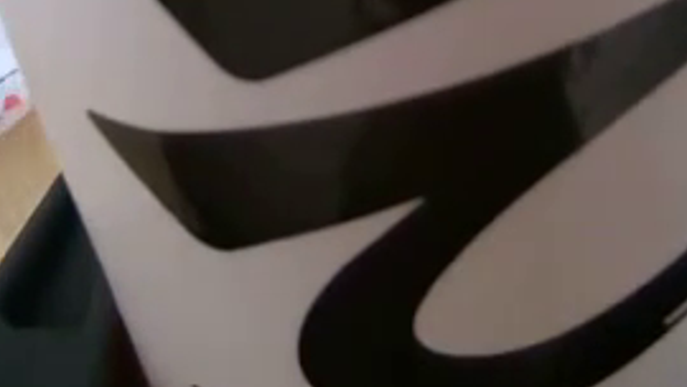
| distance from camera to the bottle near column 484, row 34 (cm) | 4.8 |
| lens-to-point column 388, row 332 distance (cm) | 6.5 |
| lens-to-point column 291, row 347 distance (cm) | 6.8 |
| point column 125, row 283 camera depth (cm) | 7.5 |
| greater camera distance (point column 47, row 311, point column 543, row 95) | point column 47, row 311 |
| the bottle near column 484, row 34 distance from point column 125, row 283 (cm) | 4.2 |
